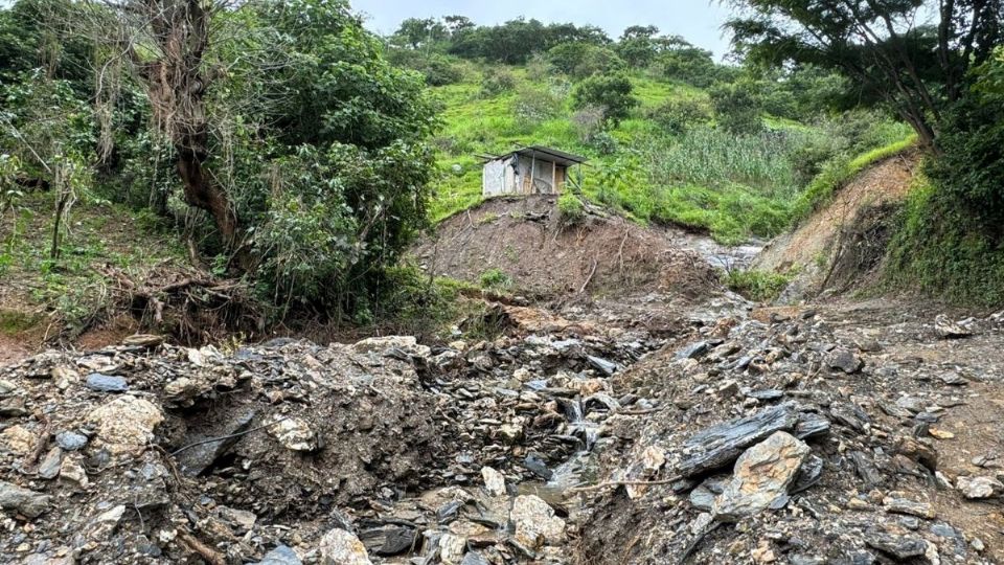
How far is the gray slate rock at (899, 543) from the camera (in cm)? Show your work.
Opposite edges: (864, 541), (926, 548)
Real size ≈ 29.2 cm
Apparent size = √((926 - 864)² + (548 - 541)²) = 62 px
Focal length ≈ 600 px
Depth = focal length × real size / apparent size = 600 × 29.2 / 62 = 282.6 cm
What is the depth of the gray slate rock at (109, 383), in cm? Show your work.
Opposite edges: (84, 380), (128, 386)
Real size ≈ 30.7 cm
Apparent size = √((128 - 84)² + (386 - 380)²) = 44 px
Depth = focal length × real size / apparent size = 600 × 30.7 / 44 = 418.6 cm
